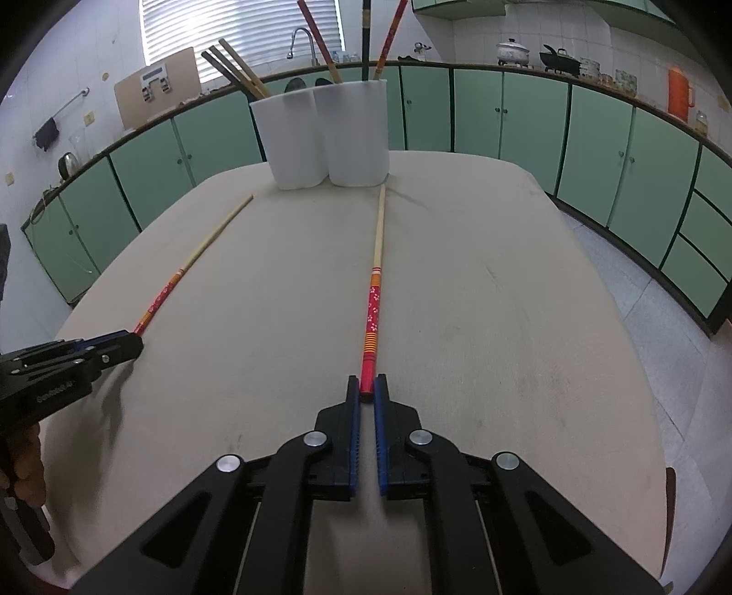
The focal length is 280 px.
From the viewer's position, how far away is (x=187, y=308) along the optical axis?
0.602 feet

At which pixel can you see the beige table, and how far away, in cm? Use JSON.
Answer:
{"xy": [503, 298], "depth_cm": 15.7}

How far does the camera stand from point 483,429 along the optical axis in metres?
0.11

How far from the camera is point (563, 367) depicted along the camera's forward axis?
119 millimetres

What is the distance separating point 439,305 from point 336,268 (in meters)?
0.08

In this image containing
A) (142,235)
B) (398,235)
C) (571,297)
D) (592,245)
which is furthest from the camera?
(592,245)

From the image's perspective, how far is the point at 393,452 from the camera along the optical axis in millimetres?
76

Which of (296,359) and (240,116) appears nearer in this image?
(296,359)

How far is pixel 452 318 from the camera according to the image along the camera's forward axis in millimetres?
150

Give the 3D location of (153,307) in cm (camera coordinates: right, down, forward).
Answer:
(-17.7, -0.4, 18.5)

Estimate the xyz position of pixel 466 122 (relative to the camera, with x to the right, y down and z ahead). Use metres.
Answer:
(0.711, -1.340, 1.565)

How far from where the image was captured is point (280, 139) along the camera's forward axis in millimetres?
262

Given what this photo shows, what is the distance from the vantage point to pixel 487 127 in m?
1.42

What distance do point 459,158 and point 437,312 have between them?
0.32 meters

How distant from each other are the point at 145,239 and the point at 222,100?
4.315ft

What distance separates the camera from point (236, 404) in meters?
0.13

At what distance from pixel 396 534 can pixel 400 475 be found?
41 mm

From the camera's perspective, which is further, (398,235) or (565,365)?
(398,235)
